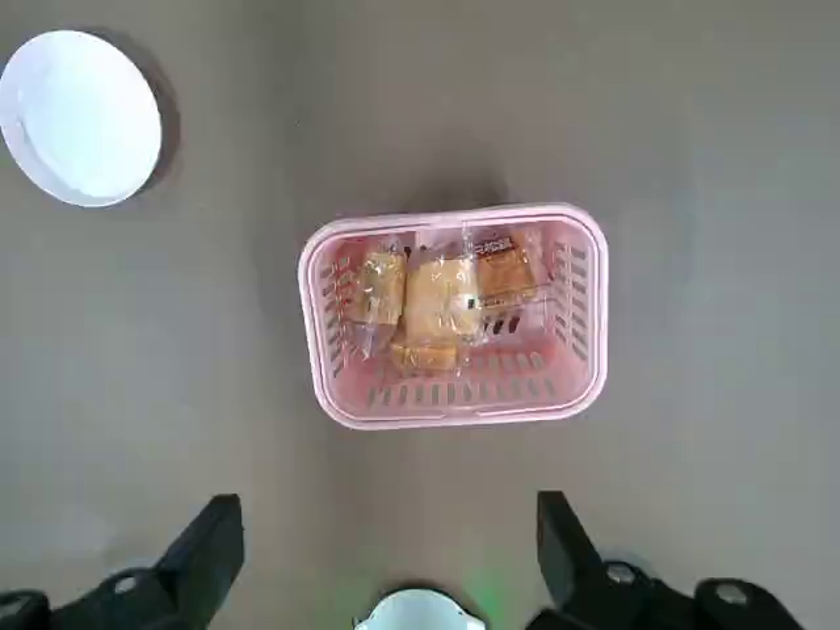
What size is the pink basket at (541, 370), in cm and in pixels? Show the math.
Physical size ≈ 27.3 cm
Edges: (306, 328), (606, 307)
Size in the image = √((606 − 306)² + (328 − 307)²) = 301 px
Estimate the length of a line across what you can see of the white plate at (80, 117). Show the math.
Physical size ≈ 18.5 cm
Edges: (80, 33), (80, 205)
Size in the image = 205 − 33 = 172 px
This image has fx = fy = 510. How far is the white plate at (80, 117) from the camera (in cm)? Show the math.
Depth = focal length × physical size / size in the image = 510 × 18.5 / 172 = 54.9 cm
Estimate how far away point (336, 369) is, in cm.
52.1
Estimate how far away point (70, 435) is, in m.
0.68
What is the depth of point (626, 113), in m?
0.55
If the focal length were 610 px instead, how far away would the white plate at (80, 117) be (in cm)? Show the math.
Depth = focal length × physical size / size in the image = 610 × 18.5 / 172 = 65.6 cm
